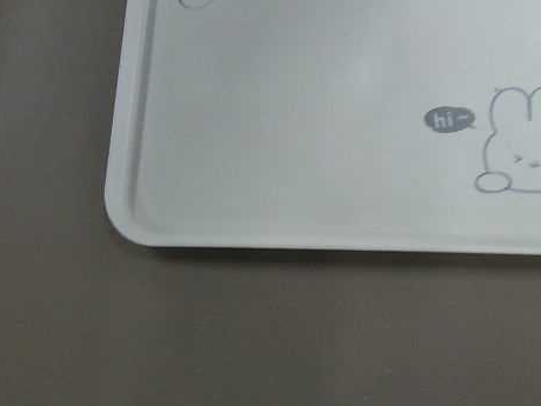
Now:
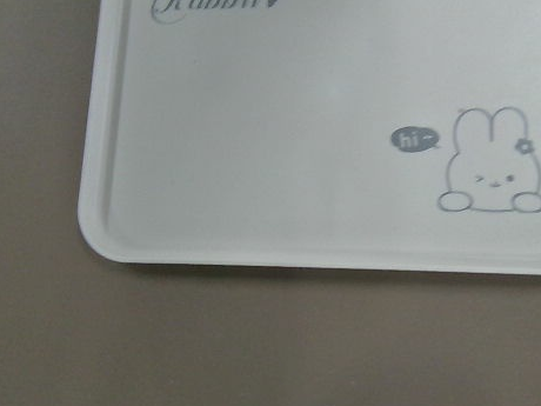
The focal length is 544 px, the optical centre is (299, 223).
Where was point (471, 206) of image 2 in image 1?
[509, 187]
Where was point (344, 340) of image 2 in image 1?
[378, 326]
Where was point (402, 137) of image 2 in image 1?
[437, 117]
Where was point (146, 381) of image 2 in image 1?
[172, 370]
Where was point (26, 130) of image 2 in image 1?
[52, 116]
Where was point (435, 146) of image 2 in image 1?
[471, 126]
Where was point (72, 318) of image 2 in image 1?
[97, 305]
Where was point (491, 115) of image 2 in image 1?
[528, 95]
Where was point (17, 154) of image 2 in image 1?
[42, 140]
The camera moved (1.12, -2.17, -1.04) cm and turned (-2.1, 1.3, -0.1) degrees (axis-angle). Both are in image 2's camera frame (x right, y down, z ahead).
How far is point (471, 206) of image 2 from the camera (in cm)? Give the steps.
Match in image 1: (509, 187)
Lens distortion: small
Corrected for the turn = (509, 187) rotated by (2.1, -1.3, 0.1) degrees = (496, 168)
Shift in y = 168 - 206 = -38 px
Pixels from centre = 168 - 223 = -55 px
Depth = (focal length * move down - pixels from centre * move ahead) / shift = (544 * (-2.17) - (-55) * (-1.04)) / (-38) = (-1180.48 - 57.2) / (-38) = -1237.68 / (-38) = 32.6 cm
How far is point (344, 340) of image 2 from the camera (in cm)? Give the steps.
Match in image 1: (378, 326)
Lens distortion: small
Corrected for the turn = (378, 326) rotated by (2.1, -1.3, 0.1) degrees = (365, 305)
Shift in y = 305 - 340 = -35 px
Pixels from centre = 305 - 223 = 82 px
Depth = (focal length * move down - pixels from centre * move ahead) / shift = (544 * (-2.17) - 82 * (-1.04)) / (-35) = (-1180.48 - (-85.28)) / (-35) = -1095.2 / (-35) = 31.3 cm
